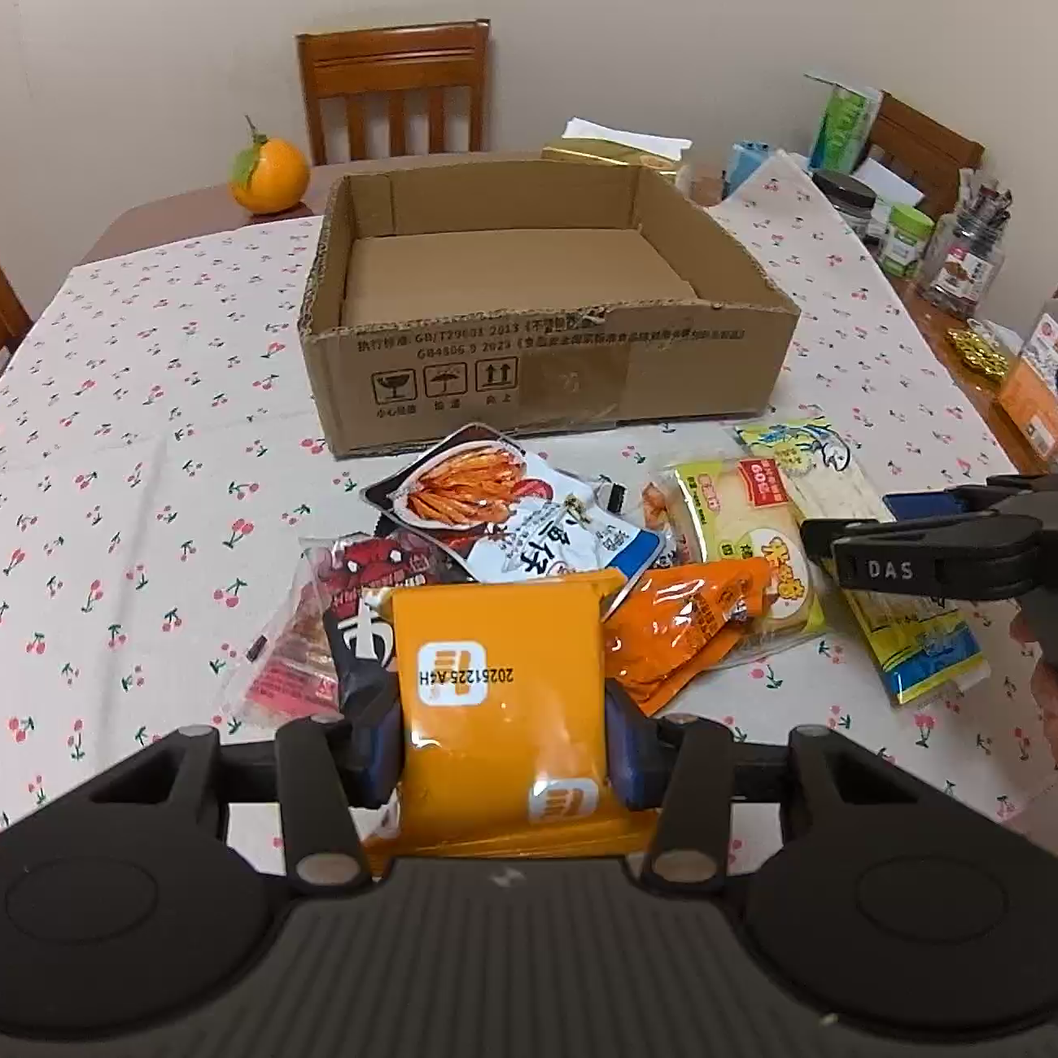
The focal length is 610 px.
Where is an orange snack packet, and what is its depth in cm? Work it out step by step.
Pixel: (683, 618)
Endpoints: (642, 573), (724, 655)
Apparent span = √((724 − 642)² + (655 − 573)²) = 116 px
Physical span ≈ 4.5 cm
Distance from the camera = focal length × physical span ÷ apparent span = 610 × 4.5 ÷ 116 = 23.7 cm
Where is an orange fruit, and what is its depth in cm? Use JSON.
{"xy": [271, 174], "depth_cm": 46.3}
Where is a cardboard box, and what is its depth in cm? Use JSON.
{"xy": [461, 317], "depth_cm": 24.8}
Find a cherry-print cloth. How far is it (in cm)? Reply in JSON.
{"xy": [122, 512], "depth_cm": 28.0}
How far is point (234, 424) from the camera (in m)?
0.319
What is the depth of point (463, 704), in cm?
12.7
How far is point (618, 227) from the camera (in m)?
0.461
